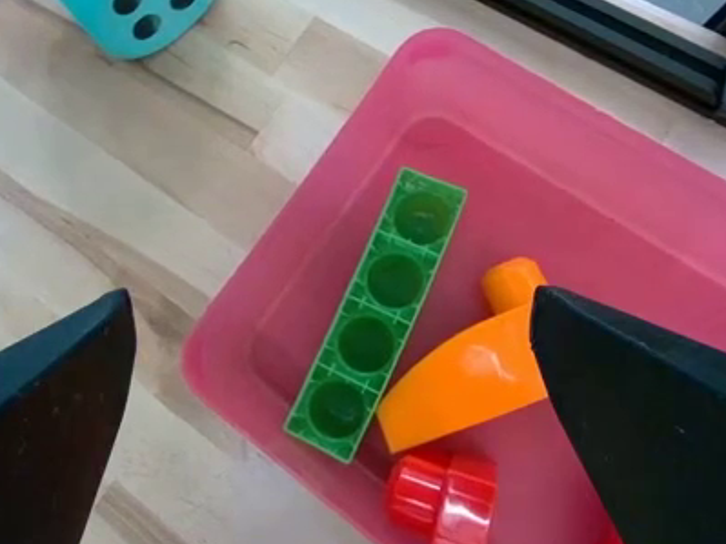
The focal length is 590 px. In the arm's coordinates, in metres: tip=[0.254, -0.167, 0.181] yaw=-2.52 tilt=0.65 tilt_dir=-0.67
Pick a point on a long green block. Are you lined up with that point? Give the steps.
Long green block: at (377, 317)
Spot straight below the gripper: (389, 356)
Error right in the picture ≈ -0.005 m
Error up in the picture ≈ 0.016 m
Picture right, in the arm's axes = (cos(yaw), sin(yaw)) = (cos(-2.52), sin(-2.52)) = (-0.813, -0.582)
Picture up, in the arm's axes = (-sin(yaw), cos(yaw)) = (0.582, -0.813)
Move = error right × picture right + error up × picture up = -0.005 × (-0.813, -0.582) + 0.016 × (0.582, -0.813) = (0.013, -0.010) m
Target = tip + move = (0.254, -0.167) + (0.013, -0.010) = (0.267, -0.177) m
Distance to move = √(0.013² + (-0.010)²) = 0.016 m
Lined up (within 0.02 m)? 0.016 < 0.02, so yes
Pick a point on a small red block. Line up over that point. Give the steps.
Small red block: at (441, 490)
Spot straight below the gripper: (389, 356)
Error right in the picture ≈ 0.017 m
Error up in the picture ≈ -0.049 m
Picture right, in the arm's axes = (cos(yaw), sin(yaw)) = (cos(-2.52), sin(-2.52)) = (-0.813, -0.582)
Picture up, in the arm's axes = (-sin(yaw), cos(yaw)) = (0.582, -0.813)
Move = error right × picture right + error up × picture up = 0.017 × (-0.813, -0.582) + (-0.049) × (0.582, -0.813) = (-0.042, 0.030) m
Target = tip + move = (0.254, -0.167) + (-0.042, 0.030) = (0.212, -0.137) m
Distance to move = √((-0.042)² + 0.030²) = 0.052 m
Lined up to begin with (within 0.02 m)? 0.052 ≥ 0.02, so no
